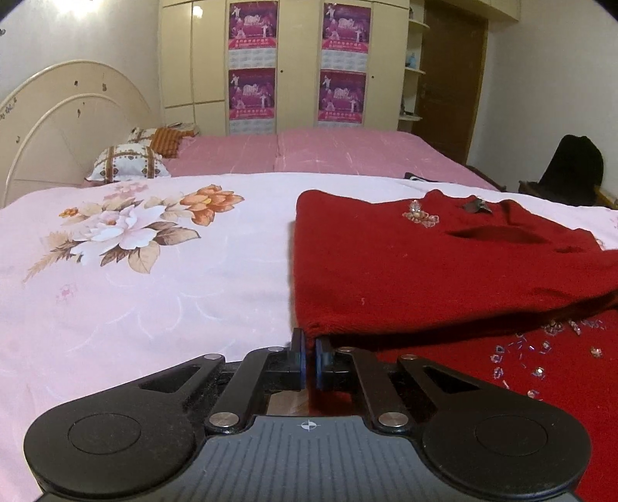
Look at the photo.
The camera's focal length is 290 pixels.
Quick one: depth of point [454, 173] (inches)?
46.1 inches

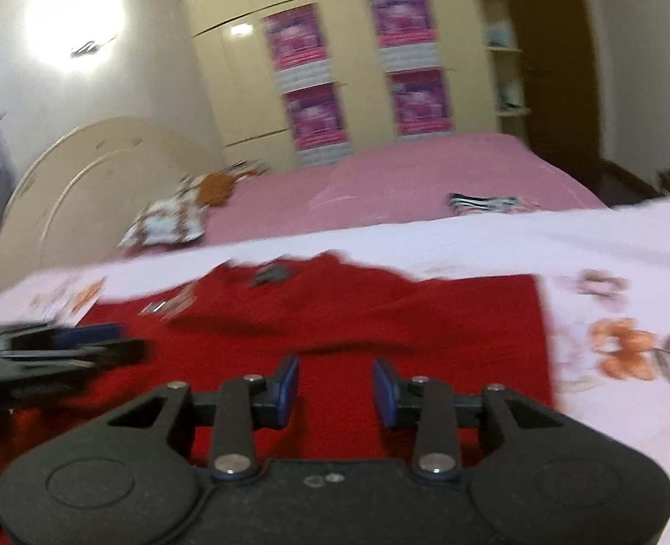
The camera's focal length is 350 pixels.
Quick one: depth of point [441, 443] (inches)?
2.5 inches

